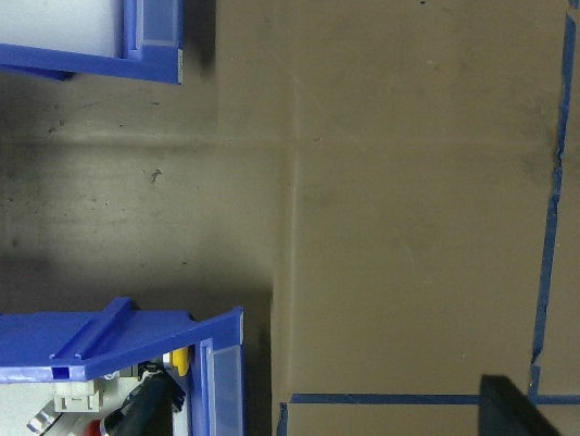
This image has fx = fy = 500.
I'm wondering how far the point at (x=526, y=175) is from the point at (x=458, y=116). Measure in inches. 3.2 in
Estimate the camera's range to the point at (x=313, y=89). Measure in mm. 429 mm
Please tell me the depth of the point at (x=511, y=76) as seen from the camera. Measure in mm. 431 mm
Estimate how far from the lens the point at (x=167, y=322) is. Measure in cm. 43.1 cm
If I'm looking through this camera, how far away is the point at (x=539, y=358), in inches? 18.8 in
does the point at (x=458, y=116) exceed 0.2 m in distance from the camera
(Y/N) Y
